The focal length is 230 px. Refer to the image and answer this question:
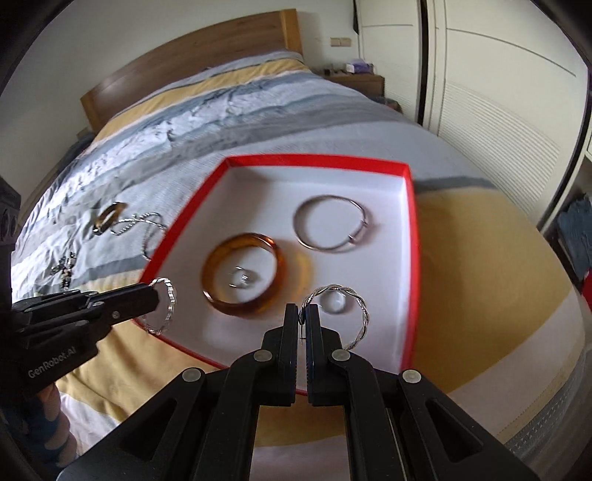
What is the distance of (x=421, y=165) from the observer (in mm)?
251

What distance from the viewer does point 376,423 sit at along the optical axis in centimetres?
4.7

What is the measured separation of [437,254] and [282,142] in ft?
0.87

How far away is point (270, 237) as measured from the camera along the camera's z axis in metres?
0.21

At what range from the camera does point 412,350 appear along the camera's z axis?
0.10 meters

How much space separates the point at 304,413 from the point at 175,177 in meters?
0.35

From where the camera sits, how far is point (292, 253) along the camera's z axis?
0.19 metres

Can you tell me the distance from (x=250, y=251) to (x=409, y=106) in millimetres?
1458

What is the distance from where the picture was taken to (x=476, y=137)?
2.304ft

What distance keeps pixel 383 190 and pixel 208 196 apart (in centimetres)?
18.4

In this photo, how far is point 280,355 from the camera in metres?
0.08

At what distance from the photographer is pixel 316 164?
22.4cm

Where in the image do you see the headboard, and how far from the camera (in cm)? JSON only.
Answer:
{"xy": [192, 70], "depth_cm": 111.6}

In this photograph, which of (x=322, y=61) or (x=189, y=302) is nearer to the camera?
(x=189, y=302)

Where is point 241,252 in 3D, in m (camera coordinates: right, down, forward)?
(-0.054, 0.001, 0.202)

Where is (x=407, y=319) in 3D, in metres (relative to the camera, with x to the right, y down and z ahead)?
(0.066, 0.041, 0.126)

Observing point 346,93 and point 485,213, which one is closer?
point 485,213

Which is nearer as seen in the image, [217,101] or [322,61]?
[217,101]
